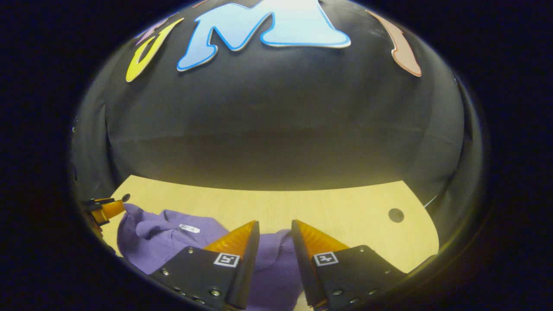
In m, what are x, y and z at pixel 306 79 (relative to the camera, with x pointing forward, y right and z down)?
(0.192, 0.048, -0.152)

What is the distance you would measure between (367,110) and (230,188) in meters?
0.39

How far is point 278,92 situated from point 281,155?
0.14 metres

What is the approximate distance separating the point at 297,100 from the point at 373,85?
0.530ft

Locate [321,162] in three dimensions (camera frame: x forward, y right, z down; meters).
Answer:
(0.291, 0.096, 0.007)

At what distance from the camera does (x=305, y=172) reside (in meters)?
0.31

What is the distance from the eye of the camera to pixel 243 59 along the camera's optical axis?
17.7cm

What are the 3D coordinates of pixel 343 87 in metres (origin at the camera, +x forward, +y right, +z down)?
(0.194, 0.116, -0.143)

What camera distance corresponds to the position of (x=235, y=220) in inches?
10.44

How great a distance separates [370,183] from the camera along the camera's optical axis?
0.33 m

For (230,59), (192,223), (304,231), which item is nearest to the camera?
(304,231)

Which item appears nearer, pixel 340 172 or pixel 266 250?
pixel 266 250

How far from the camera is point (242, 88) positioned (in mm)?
210

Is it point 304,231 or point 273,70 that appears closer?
point 304,231

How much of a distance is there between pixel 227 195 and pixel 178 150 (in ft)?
0.62

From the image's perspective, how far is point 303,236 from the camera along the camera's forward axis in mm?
103

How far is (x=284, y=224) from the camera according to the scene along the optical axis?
256mm

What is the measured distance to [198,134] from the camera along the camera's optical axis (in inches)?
10.44

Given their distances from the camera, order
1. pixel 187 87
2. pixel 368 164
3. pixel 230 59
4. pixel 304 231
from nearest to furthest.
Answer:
pixel 304 231, pixel 230 59, pixel 187 87, pixel 368 164

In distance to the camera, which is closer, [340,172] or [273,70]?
[273,70]

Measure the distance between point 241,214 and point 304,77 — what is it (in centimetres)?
33.3

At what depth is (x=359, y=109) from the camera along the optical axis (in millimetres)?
215

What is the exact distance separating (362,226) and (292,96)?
32.7 centimetres
